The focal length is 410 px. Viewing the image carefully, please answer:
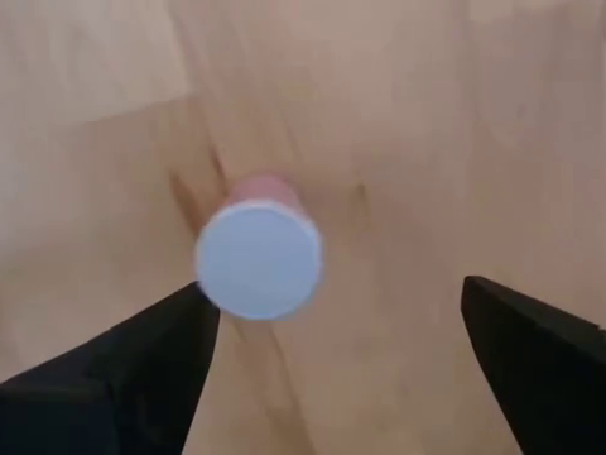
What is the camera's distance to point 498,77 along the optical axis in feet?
0.458

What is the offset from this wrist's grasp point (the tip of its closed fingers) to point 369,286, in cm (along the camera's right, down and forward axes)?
(1.2, 0.3, 4.6)

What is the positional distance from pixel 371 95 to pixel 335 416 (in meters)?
0.126

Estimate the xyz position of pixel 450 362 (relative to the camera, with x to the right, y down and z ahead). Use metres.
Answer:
(0.060, 0.055, 0.165)

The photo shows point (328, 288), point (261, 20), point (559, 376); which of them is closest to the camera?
point (559, 376)

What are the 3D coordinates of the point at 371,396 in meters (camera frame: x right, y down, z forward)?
(0.028, 0.069, 0.166)

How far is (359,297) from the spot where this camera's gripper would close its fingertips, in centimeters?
4.8

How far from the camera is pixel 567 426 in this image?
0.236 ft

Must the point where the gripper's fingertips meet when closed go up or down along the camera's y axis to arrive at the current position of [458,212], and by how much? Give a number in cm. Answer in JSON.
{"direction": "up", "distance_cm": 2.4}

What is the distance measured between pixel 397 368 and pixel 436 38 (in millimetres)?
124

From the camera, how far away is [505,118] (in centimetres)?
14.3

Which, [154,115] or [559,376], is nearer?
[559,376]

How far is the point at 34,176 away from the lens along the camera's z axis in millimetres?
137

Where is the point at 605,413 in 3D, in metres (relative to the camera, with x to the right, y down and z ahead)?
(0.049, 0.030, 0.064)

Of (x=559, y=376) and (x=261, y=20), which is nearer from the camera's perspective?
(x=559, y=376)

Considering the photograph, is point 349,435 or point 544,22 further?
point 349,435

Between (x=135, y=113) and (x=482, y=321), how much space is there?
12.2cm

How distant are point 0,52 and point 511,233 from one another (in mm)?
184

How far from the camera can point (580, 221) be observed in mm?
154

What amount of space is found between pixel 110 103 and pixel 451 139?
0.380 ft

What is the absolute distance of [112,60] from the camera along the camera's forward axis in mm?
130

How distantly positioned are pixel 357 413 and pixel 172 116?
0.443 ft

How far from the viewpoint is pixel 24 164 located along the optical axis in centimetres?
13.6

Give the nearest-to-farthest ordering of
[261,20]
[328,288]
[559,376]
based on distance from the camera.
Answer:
[559,376] < [261,20] < [328,288]

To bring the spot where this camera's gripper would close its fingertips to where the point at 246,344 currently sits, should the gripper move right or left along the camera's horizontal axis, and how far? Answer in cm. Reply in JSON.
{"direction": "left", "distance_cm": 3.5}

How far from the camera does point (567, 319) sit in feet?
0.259

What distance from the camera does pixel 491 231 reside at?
0.501 feet
